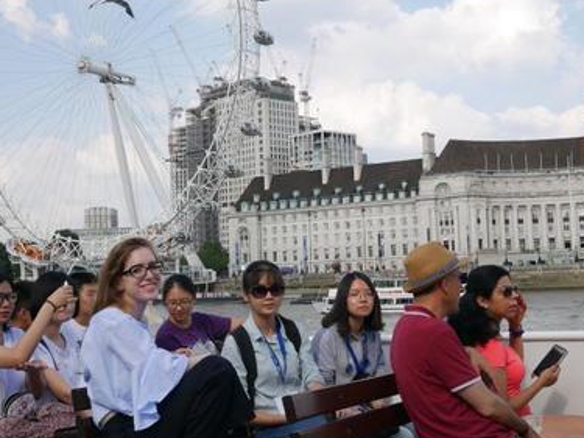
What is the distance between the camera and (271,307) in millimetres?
5249

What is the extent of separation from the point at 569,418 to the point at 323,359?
5.22 feet

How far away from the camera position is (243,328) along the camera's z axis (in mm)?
5354

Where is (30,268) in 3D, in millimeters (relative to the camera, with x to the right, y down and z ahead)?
(-14022, 2673, 48468)

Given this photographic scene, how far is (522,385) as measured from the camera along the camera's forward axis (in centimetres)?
544

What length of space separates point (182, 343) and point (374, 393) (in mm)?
2484

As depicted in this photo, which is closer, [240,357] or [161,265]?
[161,265]

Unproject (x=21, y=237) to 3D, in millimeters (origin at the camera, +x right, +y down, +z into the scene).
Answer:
(-12507, 865, 41713)

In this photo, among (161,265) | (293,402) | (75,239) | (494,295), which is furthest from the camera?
(75,239)

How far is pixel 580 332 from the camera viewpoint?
5.04 metres

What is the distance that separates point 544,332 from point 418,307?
210 centimetres

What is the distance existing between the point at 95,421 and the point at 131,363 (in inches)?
16.1

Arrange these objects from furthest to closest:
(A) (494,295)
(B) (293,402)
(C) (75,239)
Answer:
1. (C) (75,239)
2. (A) (494,295)
3. (B) (293,402)

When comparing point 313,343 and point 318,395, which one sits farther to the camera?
point 313,343

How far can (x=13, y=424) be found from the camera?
4.42m

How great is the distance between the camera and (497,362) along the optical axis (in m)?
4.92

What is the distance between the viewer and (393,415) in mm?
4069

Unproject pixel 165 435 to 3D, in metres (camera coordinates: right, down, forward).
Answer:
(-0.52, 0.89, 3.75)

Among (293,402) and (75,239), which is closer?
(293,402)

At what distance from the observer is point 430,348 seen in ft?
11.8

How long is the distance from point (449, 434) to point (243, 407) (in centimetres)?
89

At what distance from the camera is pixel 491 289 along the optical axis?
499 centimetres

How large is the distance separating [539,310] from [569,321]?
46.8 feet
